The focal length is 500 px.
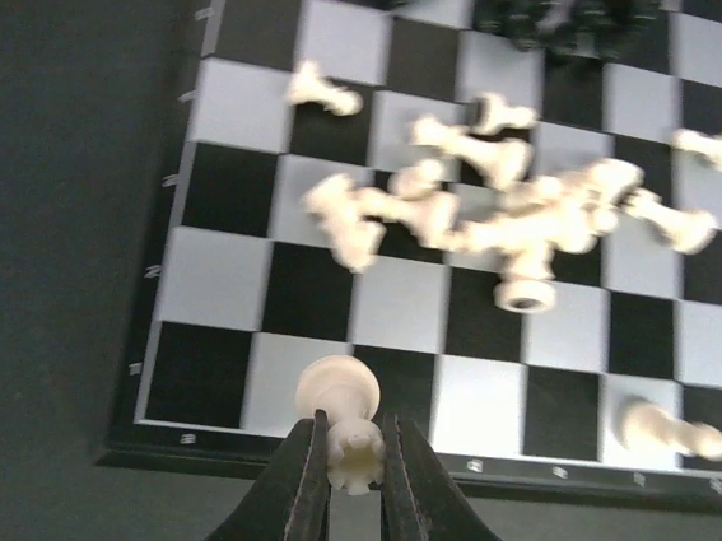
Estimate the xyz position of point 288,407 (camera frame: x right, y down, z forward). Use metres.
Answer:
(-0.024, 0.045, 0.162)

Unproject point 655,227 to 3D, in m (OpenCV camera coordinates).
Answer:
(0.116, -0.017, 0.197)

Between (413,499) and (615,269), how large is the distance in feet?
0.525

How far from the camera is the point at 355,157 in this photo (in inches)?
7.10

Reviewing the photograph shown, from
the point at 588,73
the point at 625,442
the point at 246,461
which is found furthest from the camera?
the point at 588,73

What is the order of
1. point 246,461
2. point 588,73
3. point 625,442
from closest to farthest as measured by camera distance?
point 246,461 → point 625,442 → point 588,73

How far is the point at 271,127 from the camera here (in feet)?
0.581

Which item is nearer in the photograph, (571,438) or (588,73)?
(571,438)

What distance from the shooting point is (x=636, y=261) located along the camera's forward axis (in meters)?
0.193

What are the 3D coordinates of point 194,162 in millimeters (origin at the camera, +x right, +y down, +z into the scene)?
(-57, -37, 171)

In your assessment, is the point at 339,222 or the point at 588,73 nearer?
the point at 339,222

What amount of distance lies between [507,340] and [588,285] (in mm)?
40

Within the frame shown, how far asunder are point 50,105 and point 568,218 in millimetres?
188

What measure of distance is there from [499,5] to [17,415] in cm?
22.4

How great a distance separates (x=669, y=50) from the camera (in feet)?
0.700

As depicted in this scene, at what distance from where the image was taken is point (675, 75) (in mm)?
212

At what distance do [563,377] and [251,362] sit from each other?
11.0cm

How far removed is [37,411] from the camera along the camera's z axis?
16.3 centimetres

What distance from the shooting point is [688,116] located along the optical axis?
0.686 feet

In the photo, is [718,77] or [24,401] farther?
[718,77]

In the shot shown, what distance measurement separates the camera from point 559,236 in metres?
0.169

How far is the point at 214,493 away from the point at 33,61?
170mm

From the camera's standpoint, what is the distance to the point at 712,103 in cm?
21.3
